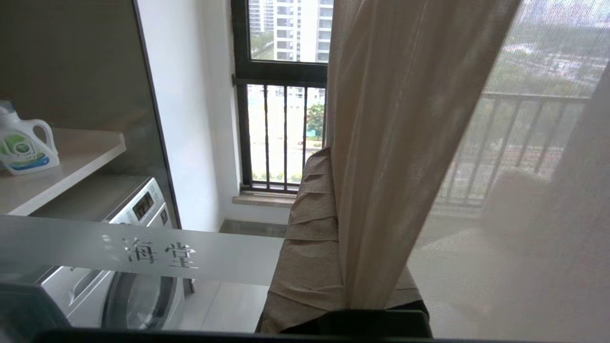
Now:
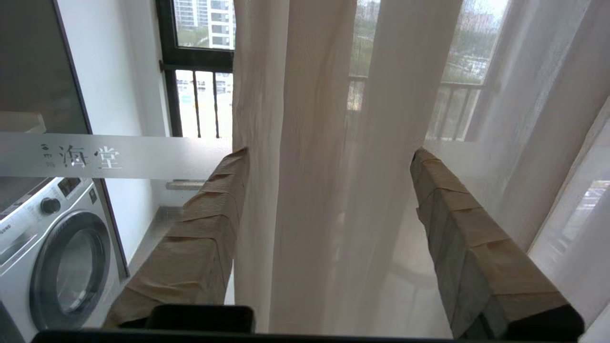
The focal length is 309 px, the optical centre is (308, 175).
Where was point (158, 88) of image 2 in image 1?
[230, 103]
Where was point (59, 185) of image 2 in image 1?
[133, 208]
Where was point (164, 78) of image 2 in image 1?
[235, 92]
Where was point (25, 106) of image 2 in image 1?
[108, 127]
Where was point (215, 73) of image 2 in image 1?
[287, 86]
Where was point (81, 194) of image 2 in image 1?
[153, 216]
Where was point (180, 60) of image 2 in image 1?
[252, 73]
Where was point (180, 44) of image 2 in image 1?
[252, 57]
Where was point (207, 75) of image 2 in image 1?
[279, 88]
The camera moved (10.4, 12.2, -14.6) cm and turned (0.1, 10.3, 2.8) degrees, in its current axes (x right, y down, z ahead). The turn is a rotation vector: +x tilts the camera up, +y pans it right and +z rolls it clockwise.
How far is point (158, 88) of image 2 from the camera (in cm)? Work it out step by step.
In image 1: (230, 103)
Lens distortion: small
Without the rotation = (230, 103) rotated by (-0.1, -10.3, -2.8) degrees = (164, 104)
Parallax in y = 104 - 88 = 16 px
Pixels from centre = 104 - 175 = -71 px
Depth = (focal length * move down - pixels from centre * move ahead) / parallax = (309 * 12.2 - (-71) * (-14.6)) / 16 = (3769.8 - 1036.6) / 16 = 2733.2 / 16 = 170.8 cm
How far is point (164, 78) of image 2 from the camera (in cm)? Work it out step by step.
In image 1: (235, 92)
Lens distortion: small
Without the rotation = (235, 92) rotated by (-0.1, -10.3, -2.8) degrees = (169, 93)
Parallax in y = 93 - 78 = 15 px
Pixels from centre = 93 - 175 = -82 px
Depth = (focal length * move down - pixels from centre * move ahead) / parallax = (309 * 12.2 - (-82) * (-14.6)) / 15 = (3769.8 - 1197.2) / 15 = 2572.6 / 15 = 171.5 cm
